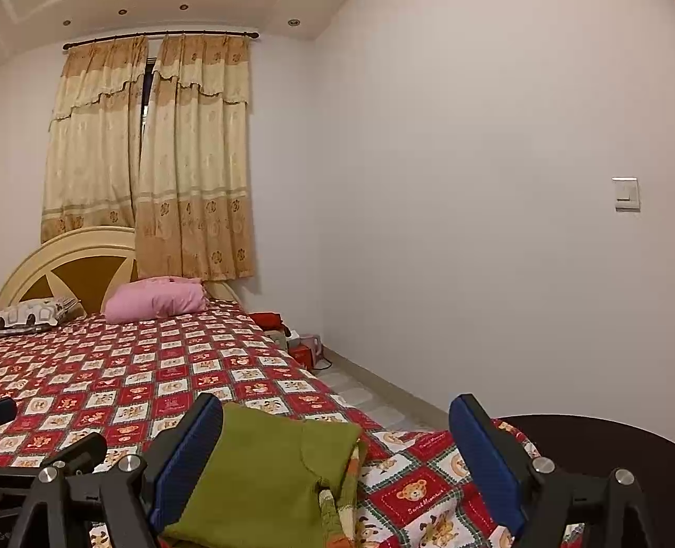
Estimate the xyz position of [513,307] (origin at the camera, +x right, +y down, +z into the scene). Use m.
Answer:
(0.663, 0.113, 1.093)

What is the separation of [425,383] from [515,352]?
55.6 centimetres

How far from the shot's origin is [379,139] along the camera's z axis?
1675 millimetres

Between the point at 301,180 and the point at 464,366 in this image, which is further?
the point at 301,180

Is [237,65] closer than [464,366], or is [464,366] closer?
[464,366]

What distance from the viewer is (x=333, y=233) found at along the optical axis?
6.990 feet

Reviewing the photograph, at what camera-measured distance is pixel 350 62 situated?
5.966ft

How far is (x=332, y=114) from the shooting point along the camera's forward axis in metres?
2.038

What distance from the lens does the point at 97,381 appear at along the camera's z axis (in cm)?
65.5

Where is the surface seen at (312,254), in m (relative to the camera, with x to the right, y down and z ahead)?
(-0.183, -0.143, 2.352)

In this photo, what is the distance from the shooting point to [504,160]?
1069mm

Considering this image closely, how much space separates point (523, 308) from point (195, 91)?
2315 millimetres

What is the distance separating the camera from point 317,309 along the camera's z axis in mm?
2381

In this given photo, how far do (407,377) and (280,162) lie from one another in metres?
1.674

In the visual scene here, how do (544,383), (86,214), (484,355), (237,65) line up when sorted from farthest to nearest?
(237,65) → (86,214) → (484,355) → (544,383)

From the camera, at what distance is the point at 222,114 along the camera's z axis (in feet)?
6.463

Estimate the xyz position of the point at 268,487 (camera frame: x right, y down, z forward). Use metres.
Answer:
(-0.087, 0.266, 0.336)

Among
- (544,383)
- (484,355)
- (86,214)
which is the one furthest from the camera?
(86,214)

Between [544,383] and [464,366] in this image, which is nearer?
[544,383]

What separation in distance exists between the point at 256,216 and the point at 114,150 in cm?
111.7

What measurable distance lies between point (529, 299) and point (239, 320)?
1175mm

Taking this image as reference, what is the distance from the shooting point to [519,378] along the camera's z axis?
1.070 metres

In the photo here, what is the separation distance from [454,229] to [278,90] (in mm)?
1789
